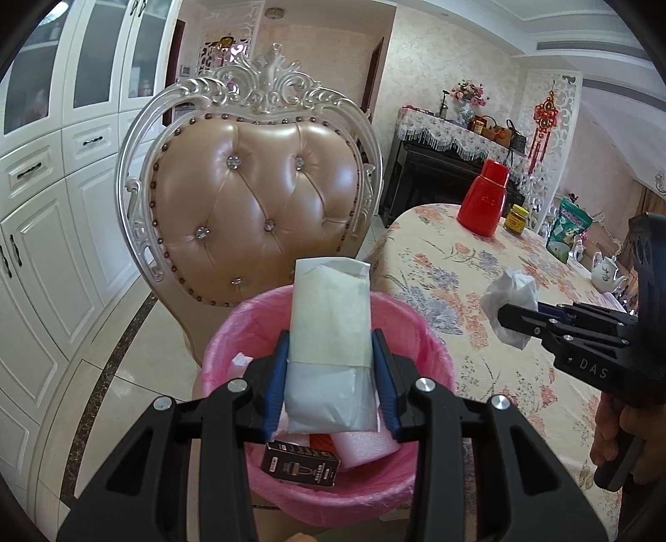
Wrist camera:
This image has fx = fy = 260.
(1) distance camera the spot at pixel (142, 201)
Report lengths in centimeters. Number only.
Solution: 30.8
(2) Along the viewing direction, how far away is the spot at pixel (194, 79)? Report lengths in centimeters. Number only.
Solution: 28.9
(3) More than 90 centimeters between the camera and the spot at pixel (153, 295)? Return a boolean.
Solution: True
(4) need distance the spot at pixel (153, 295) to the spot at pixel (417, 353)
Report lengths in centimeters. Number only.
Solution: 146.1
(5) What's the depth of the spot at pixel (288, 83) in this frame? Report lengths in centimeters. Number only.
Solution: 39.1
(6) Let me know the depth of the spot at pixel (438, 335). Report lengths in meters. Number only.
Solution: 0.324
